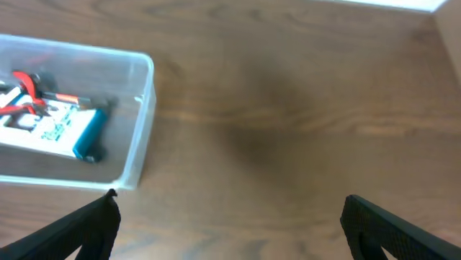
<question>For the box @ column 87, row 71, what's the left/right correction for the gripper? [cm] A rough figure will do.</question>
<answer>21 centimetres left.</answer>
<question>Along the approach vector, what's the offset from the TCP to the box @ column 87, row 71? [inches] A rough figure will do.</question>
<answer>Roughly 11 inches.</answer>
